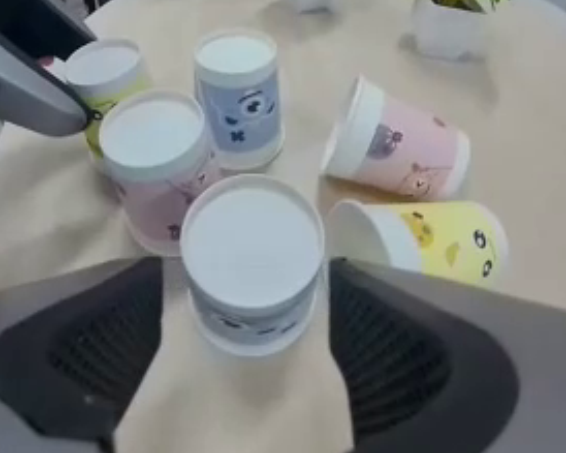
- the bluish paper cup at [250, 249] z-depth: 11.4cm
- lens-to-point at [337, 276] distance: 10.4cm
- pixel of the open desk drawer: no open desk drawer in view
